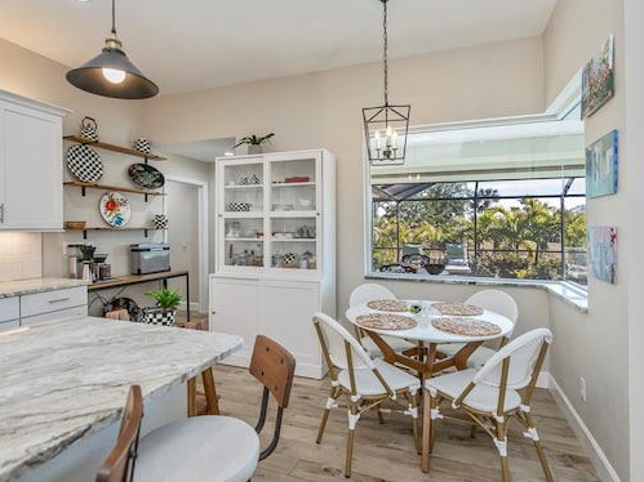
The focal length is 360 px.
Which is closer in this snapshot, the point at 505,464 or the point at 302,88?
the point at 505,464

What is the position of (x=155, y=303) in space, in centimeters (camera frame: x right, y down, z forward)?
(-200, 75, 426)

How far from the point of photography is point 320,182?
3.38m

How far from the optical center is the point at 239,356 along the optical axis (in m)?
3.55

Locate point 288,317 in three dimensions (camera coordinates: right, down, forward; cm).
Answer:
(-32, 72, 338)

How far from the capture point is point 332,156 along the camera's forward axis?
3589mm

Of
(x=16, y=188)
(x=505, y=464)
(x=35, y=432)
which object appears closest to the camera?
(x=35, y=432)

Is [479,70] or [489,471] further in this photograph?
[479,70]

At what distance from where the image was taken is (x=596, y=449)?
2090 mm

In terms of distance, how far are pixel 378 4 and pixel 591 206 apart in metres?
2.01

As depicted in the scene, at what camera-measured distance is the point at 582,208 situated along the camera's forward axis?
9.36 ft

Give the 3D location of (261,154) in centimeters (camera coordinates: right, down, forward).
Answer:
(-63, -89, 366)

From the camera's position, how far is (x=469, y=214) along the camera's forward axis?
378 centimetres

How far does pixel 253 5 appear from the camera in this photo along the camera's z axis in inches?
105

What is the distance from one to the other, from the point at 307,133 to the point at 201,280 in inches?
125

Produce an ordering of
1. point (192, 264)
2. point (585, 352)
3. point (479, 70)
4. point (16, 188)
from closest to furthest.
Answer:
point (585, 352), point (16, 188), point (479, 70), point (192, 264)

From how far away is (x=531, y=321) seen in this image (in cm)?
320

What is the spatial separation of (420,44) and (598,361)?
9.09 feet

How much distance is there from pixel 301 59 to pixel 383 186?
152cm

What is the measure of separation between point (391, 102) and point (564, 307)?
2.29 m

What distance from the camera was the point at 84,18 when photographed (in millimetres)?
2759

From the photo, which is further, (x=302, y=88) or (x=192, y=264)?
(x=192, y=264)

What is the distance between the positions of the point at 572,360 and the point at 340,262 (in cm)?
199
